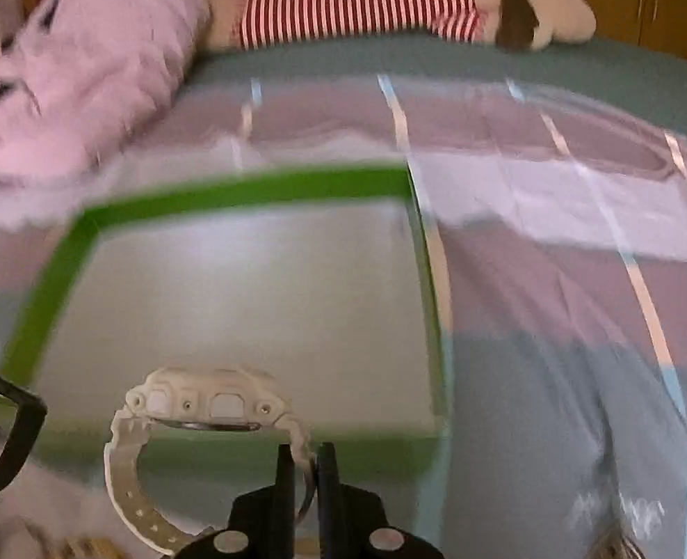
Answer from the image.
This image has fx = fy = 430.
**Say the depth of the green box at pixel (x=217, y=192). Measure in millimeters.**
328 millimeters

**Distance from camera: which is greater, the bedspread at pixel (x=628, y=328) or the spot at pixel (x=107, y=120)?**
The spot at pixel (x=107, y=120)

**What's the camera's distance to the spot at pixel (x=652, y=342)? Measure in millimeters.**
269 millimeters

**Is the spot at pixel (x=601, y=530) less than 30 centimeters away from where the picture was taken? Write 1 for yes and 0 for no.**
1

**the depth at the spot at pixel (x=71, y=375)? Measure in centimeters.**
28.2 centimeters

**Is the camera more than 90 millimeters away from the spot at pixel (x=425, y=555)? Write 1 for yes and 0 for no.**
0

